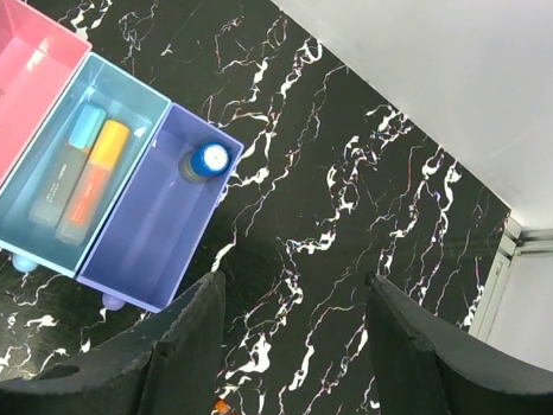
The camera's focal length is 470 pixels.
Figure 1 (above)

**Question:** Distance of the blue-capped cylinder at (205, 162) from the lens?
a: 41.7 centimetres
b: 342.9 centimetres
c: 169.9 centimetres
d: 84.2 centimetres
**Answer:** a: 41.7 centimetres

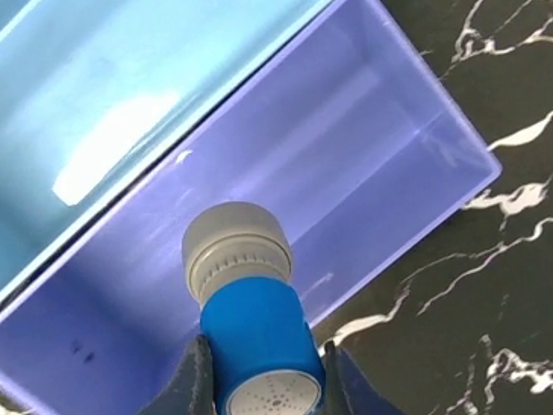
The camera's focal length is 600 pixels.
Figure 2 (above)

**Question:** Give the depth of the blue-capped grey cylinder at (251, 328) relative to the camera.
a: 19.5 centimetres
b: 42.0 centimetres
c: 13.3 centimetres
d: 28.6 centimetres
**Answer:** c: 13.3 centimetres

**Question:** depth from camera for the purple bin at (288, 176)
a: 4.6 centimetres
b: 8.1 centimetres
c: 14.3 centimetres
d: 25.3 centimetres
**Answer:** d: 25.3 centimetres

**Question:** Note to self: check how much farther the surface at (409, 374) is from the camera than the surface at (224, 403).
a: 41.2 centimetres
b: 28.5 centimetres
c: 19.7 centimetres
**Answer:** c: 19.7 centimetres

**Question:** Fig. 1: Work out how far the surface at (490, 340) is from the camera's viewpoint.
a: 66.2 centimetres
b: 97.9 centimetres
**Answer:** a: 66.2 centimetres

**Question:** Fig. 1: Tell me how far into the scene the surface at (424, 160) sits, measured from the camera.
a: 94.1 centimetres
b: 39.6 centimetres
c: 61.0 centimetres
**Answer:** c: 61.0 centimetres

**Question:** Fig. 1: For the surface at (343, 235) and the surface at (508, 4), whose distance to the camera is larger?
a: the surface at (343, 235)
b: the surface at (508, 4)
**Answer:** a: the surface at (343, 235)

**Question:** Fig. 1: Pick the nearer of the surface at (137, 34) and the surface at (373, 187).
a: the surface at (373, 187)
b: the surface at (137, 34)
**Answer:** b: the surface at (137, 34)

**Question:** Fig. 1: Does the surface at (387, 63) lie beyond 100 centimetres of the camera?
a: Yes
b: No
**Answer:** b: No

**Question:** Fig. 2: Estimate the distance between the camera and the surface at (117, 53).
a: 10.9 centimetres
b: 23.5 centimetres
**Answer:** b: 23.5 centimetres

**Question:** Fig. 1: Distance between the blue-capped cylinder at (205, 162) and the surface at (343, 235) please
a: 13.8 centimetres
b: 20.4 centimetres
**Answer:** b: 20.4 centimetres

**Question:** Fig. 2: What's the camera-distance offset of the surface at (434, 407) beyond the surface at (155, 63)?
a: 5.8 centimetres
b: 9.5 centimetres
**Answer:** a: 5.8 centimetres

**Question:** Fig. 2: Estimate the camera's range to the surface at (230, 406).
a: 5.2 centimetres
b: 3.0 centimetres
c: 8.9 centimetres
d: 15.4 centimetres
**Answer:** c: 8.9 centimetres

